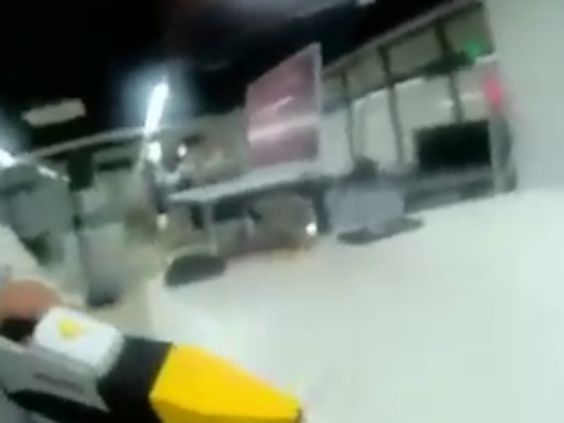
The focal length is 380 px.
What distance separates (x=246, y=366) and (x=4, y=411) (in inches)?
7.43

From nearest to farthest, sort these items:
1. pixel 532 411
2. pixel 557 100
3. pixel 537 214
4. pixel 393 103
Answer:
pixel 532 411 < pixel 537 214 < pixel 557 100 < pixel 393 103

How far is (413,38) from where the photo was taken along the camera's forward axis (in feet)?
12.150

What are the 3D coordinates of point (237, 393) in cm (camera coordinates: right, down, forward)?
(-1.3, 5.2, 10.2)

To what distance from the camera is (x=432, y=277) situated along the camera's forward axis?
41.9 centimetres

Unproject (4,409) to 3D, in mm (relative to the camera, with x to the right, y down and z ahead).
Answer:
(-117, 78, 112)

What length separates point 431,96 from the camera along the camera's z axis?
3.672 m

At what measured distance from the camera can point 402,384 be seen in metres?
0.216

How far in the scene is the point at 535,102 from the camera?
245.3 centimetres

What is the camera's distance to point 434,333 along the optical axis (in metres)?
0.279

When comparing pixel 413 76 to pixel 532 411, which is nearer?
pixel 532 411

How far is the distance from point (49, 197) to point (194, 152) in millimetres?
1870

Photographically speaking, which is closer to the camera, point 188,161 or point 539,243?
point 539,243

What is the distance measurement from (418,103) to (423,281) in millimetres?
3859

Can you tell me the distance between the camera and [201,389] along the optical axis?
3.97 inches

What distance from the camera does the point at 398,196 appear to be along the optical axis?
2286mm

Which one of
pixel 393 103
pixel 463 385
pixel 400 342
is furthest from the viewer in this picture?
pixel 393 103

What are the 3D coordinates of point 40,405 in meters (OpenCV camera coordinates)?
(-0.097, 0.074, 0.115)

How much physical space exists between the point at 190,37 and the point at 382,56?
3752 millimetres

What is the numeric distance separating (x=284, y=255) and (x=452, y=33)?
3627 mm

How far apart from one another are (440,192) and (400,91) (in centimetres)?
197.3

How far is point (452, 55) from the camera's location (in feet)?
10.916

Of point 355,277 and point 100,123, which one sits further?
point 100,123
